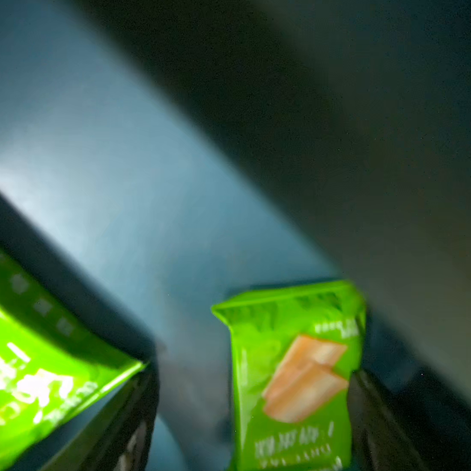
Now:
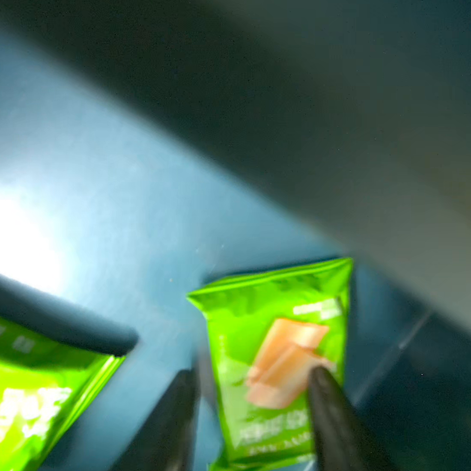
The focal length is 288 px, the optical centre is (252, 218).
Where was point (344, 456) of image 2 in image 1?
on the gripper
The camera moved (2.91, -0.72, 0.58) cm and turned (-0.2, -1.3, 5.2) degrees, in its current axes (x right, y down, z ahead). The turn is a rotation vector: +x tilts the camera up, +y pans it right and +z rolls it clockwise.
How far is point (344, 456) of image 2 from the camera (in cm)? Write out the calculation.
Match in image 1: it moves with the camera, so can't triangulate
Depth by eye ≈ 6.3 cm
